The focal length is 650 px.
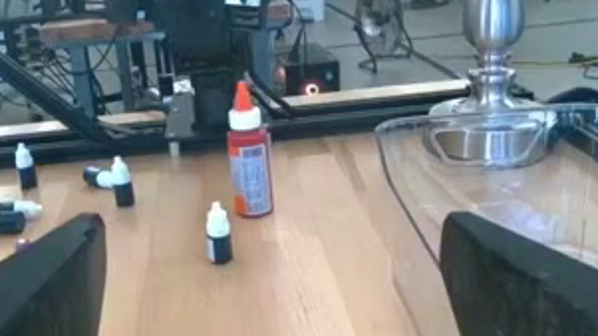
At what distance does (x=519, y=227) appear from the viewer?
1.720 feet

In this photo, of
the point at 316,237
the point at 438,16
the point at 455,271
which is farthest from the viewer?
the point at 438,16

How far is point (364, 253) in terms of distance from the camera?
0.501m

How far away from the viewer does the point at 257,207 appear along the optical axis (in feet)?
1.846

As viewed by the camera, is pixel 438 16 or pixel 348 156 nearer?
pixel 348 156

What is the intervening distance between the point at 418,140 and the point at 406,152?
1.40 inches

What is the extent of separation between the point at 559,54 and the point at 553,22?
34.5cm

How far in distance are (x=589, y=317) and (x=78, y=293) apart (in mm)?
60

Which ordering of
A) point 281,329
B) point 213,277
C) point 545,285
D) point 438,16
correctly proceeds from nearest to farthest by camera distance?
1. point 545,285
2. point 281,329
3. point 213,277
4. point 438,16

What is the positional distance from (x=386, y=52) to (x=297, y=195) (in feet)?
10.277

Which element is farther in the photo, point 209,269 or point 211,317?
point 209,269

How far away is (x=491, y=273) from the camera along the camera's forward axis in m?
0.095

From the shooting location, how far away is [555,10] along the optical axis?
433.0 cm

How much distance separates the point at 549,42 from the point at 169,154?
388.4 centimetres

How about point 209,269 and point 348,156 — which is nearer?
point 209,269

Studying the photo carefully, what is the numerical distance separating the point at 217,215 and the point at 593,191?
320mm

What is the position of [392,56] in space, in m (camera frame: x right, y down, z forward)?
(0.494, -0.606, 3.554)

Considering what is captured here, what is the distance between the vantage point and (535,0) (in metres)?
4.394

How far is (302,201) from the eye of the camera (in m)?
0.592

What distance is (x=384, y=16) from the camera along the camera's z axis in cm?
383.8

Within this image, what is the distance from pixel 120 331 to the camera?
417 mm

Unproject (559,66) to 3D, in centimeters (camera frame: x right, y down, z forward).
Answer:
(150.3, -59.7, 392.3)

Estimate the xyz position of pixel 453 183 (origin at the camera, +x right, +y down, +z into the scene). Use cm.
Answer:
(13.9, 1.4, 60.9)
